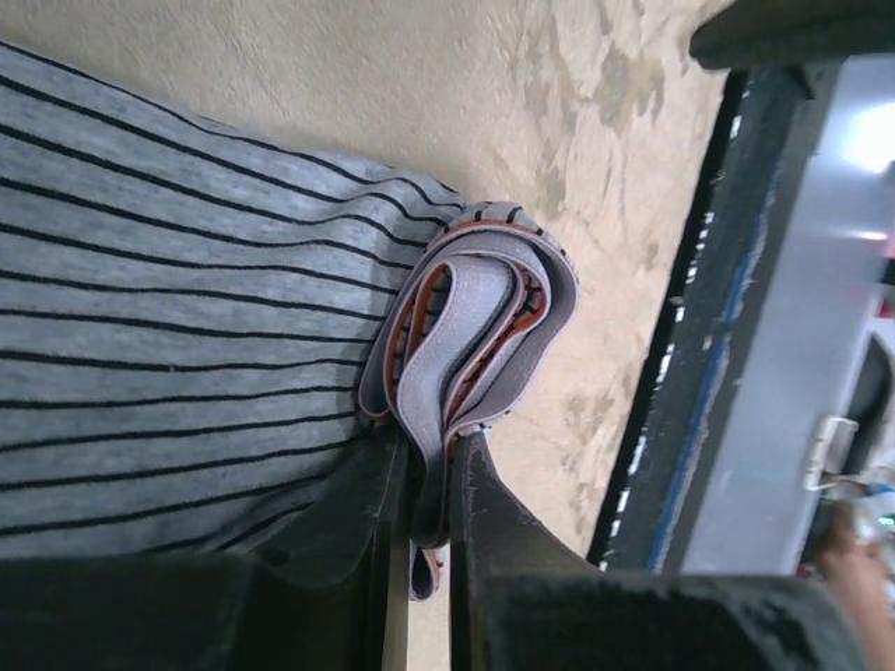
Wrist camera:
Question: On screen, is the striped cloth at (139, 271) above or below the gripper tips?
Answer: Above.

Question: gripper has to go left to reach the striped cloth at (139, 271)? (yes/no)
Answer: Yes.

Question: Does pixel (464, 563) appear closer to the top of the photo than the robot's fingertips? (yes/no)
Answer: No.

